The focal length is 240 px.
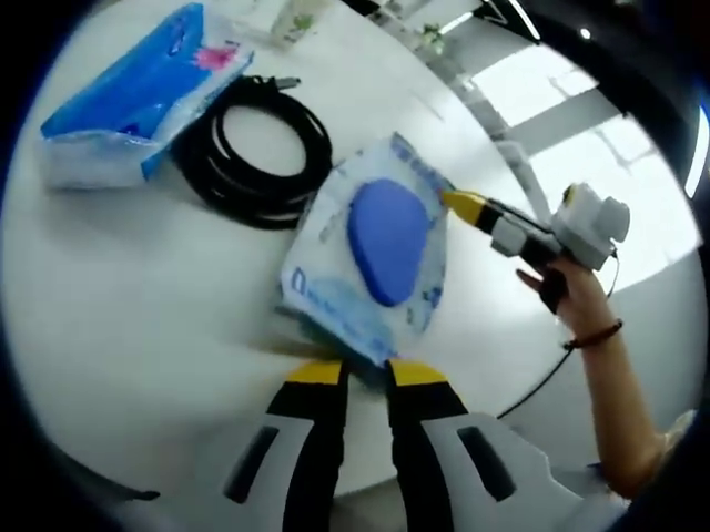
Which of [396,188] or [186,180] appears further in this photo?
[396,188]

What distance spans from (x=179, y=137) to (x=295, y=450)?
14.3 cm

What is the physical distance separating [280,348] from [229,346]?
0.03m

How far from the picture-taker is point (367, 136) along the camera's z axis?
8.22 inches

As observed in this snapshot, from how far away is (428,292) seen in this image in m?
0.18

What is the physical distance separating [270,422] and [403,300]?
0.11 metres

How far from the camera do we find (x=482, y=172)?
1.641 feet

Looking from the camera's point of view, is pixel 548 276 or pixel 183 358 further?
pixel 548 276

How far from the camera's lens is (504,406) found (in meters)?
0.24

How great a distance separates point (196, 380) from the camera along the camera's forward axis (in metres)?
0.07

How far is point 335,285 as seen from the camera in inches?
4.77

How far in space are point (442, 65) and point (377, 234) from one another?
309.2 centimetres

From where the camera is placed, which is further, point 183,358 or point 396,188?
point 396,188

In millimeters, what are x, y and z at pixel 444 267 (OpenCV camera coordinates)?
(72, 7, 207)

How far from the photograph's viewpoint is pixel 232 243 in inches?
4.01

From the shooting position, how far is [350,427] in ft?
0.36

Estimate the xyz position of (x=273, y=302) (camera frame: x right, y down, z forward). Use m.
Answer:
(-0.044, 0.021, 0.108)
